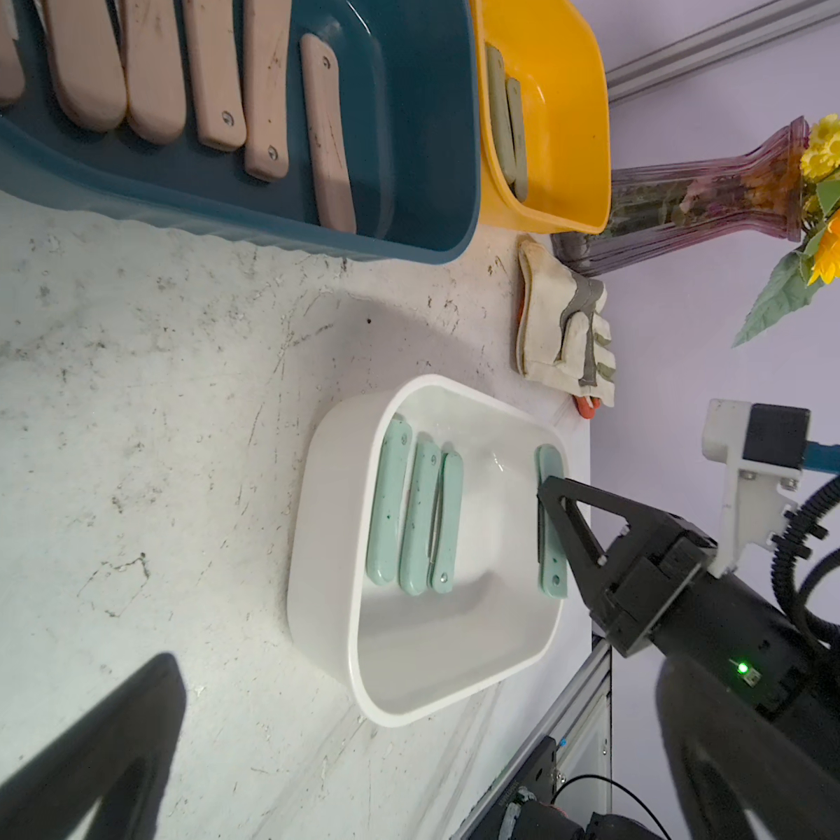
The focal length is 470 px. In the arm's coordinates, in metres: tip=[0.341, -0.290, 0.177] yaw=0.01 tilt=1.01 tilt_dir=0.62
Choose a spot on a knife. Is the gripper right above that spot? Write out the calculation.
Knife: at (549, 458)
Going straight down, the gripper lands at: (119, 560)
Error right in the image ≈ 0.261 m
Error up in the image ≈ 0.029 m
Image right, in the arm's axes = (cos(yaw), sin(yaw)) = (cos(0.01), sin(0.01)) = (1.000, 0.010)
Image up, in the arm's axes = (-sin(yaw), cos(yaw)) = (-0.010, 1.000)
Move = error right × image right + error up × image up = 0.261 × (1.000, 0.010) + 0.029 × (-0.010, 1.000) = (0.261, 0.032) m
New position = tip + move = (0.341, -0.290) + (0.261, 0.032) = (0.602, -0.258) m
Length of the move = √(0.261² + 0.032²) = 0.263 m
Lined up (within 0.02 m)? 0.263 ≥ 0.02, so no
